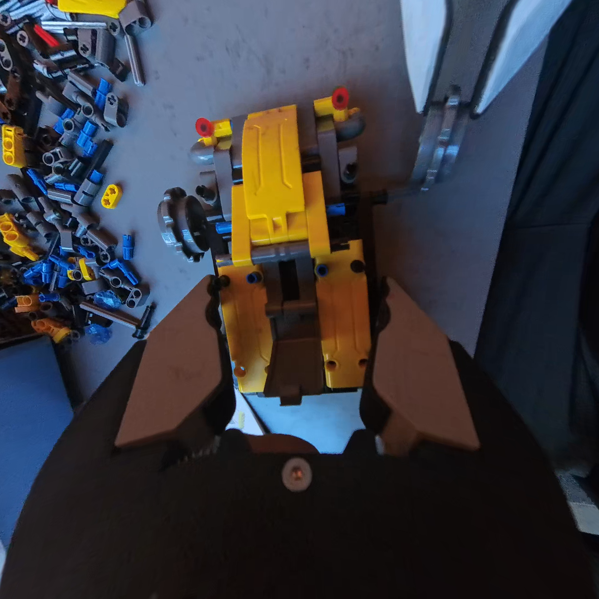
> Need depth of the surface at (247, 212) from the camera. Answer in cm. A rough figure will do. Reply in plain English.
The surface at (247, 212) lies at roughly 10 centimetres from the camera.
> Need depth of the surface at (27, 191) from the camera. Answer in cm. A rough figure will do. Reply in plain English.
The surface at (27, 191) lies at roughly 16 centimetres from the camera.
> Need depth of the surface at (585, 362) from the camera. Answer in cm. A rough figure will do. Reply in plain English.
The surface at (585, 362) lies at roughly 23 centimetres from the camera.
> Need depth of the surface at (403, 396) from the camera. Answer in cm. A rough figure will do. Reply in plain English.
The surface at (403, 396) lies at roughly 7 centimetres from the camera.
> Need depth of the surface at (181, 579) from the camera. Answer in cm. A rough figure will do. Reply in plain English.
The surface at (181, 579) lies at roughly 4 centimetres from the camera.
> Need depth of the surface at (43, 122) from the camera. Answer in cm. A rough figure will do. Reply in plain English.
The surface at (43, 122) lies at roughly 16 centimetres from the camera.
